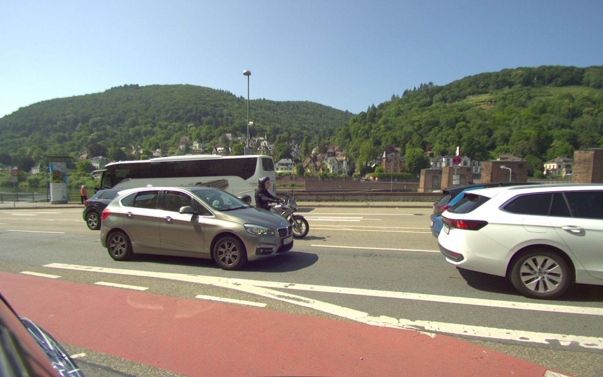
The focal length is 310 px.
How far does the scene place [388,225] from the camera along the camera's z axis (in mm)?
12447

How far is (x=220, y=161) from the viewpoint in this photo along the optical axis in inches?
796

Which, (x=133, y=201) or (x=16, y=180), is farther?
(x=16, y=180)

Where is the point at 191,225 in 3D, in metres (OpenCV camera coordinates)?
(-1.97, 0.69, 5.88)

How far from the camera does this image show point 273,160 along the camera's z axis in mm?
21643

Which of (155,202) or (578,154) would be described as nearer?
(155,202)

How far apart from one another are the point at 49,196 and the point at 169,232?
110 ft

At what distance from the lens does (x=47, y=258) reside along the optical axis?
690cm

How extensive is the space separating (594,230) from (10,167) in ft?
118

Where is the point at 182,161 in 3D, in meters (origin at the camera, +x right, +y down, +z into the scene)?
(-7.63, -1.67, 20.99)

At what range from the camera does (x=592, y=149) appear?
6327 cm

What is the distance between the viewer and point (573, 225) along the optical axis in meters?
3.90

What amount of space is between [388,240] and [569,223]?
489 cm

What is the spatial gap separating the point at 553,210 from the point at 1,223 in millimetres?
21252

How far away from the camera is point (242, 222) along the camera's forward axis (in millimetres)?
5629

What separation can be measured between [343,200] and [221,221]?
18620mm

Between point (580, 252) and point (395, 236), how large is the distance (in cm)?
551

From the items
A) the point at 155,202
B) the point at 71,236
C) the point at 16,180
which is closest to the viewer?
the point at 155,202

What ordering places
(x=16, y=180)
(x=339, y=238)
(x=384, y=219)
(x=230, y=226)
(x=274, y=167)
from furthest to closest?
1. (x=16, y=180)
2. (x=274, y=167)
3. (x=384, y=219)
4. (x=339, y=238)
5. (x=230, y=226)

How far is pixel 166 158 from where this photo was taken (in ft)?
69.8

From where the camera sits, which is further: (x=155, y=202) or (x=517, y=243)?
(x=155, y=202)

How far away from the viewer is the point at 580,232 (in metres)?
3.88

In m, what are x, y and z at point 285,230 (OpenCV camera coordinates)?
(-0.22, 0.82, 6.07)
